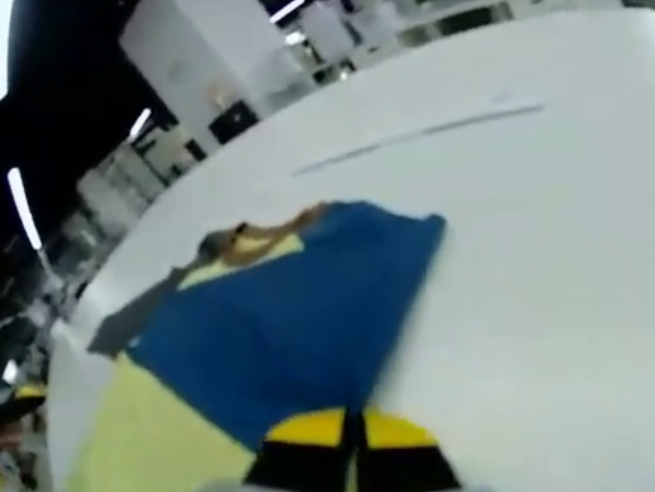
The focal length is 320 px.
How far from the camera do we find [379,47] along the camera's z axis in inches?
72.59

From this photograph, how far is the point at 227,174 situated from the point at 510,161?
635 mm

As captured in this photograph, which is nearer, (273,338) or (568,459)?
(568,459)

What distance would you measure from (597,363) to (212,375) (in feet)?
0.675

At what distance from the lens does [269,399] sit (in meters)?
0.138

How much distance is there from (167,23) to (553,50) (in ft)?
9.866

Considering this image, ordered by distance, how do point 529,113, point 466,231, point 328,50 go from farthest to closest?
point 328,50 → point 529,113 → point 466,231

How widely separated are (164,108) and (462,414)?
351.4 centimetres

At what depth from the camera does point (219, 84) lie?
2.373 metres

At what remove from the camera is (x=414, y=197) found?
0.699 feet

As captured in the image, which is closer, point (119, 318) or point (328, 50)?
point (119, 318)

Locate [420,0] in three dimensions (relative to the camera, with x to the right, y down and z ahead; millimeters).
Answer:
(1223, -3495, 3286)

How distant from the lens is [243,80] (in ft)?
7.720

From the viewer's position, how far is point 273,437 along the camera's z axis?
0.277ft

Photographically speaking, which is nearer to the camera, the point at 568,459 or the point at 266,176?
the point at 568,459

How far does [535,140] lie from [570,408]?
0.185 m

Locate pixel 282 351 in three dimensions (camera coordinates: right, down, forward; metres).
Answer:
(-0.024, 0.055, 0.157)

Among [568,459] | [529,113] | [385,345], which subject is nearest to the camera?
[568,459]

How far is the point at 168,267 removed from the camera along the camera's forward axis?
44.7 centimetres

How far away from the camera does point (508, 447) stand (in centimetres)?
7.6

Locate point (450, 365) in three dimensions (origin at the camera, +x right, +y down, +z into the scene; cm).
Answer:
(4.9, 4.8, 11.4)

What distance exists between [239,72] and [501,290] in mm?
2791

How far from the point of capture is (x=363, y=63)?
1.964 meters
